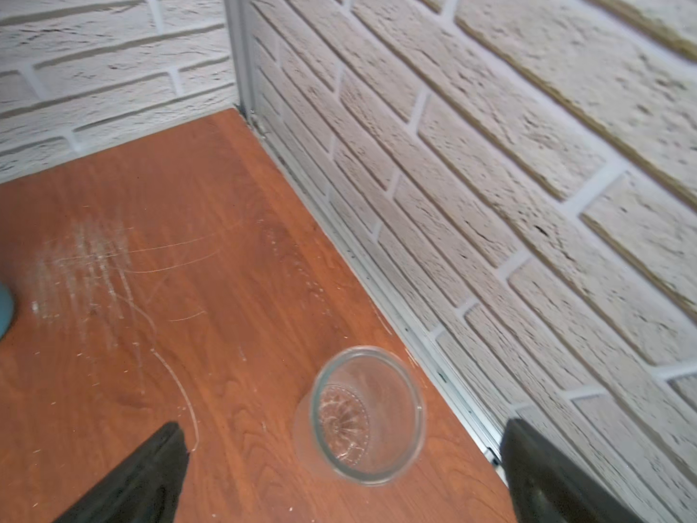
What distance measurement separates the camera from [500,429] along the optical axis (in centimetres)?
43.0

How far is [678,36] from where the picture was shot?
0.488 ft

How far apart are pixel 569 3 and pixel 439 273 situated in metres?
0.250

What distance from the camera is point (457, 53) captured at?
0.238 metres

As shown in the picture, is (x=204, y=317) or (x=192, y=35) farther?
(x=192, y=35)

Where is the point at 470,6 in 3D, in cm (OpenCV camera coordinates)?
(8.2, -16.1, 21.5)

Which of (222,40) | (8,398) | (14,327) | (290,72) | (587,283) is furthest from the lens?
(222,40)

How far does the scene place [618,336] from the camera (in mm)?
239

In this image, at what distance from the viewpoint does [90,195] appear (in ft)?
1.469

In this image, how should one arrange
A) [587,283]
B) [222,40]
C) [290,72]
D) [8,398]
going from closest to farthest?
[587,283] < [8,398] < [290,72] < [222,40]

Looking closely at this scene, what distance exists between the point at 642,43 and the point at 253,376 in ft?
1.310

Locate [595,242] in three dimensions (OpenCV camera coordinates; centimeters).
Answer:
(16.6, -1.2, 22.1)

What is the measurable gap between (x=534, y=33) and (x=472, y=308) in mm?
244

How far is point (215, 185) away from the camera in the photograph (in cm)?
48.6

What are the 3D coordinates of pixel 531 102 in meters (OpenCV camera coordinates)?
(0.120, -0.098, 0.211)

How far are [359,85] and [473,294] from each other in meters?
0.243

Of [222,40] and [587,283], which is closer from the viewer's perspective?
[587,283]

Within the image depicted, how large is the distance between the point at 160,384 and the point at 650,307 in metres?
0.438

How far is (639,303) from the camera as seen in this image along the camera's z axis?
0.216 meters

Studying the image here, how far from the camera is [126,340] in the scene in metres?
0.369

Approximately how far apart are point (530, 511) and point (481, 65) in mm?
242

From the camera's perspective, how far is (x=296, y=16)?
1.260 ft

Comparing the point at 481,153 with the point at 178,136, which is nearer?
the point at 481,153
